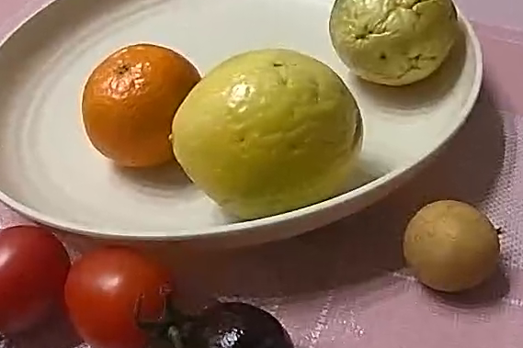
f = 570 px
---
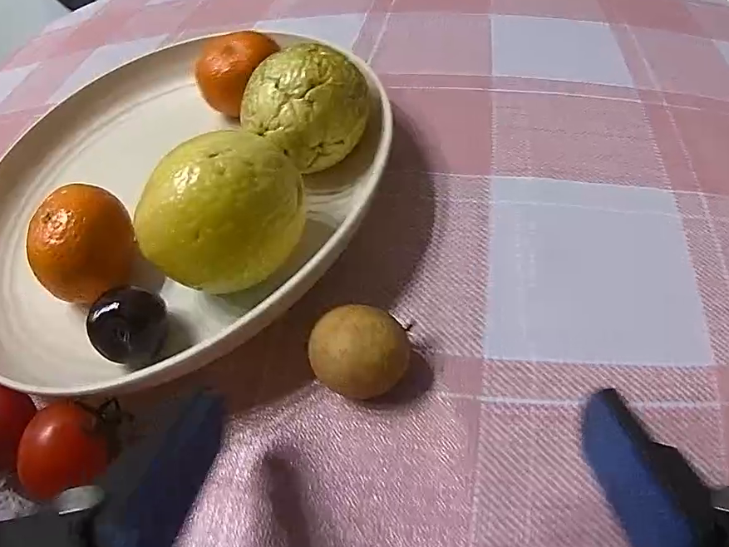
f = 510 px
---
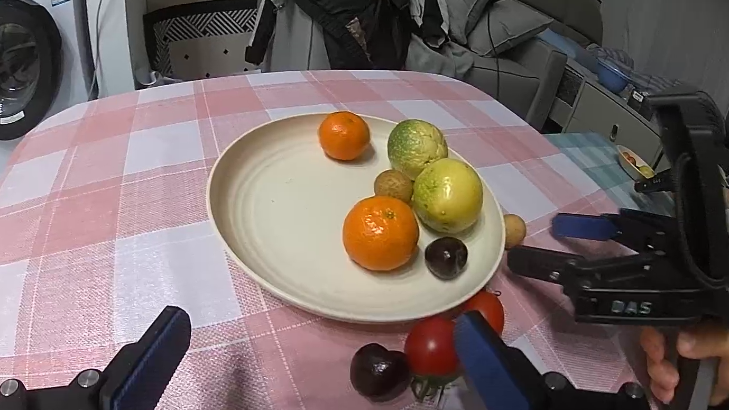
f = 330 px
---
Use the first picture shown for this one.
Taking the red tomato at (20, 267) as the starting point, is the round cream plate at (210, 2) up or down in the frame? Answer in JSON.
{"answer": "up"}
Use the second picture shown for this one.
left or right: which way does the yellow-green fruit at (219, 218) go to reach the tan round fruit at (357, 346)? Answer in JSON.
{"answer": "right"}
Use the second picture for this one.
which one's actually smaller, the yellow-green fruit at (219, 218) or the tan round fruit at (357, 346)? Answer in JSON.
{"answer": "tan round fruit"}
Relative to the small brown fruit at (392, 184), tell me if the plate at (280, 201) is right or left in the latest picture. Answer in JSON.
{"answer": "left"}
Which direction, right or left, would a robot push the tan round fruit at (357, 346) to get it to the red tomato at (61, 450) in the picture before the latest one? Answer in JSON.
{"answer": "left"}
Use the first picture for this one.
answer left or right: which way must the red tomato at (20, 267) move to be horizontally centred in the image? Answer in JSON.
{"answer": "right"}
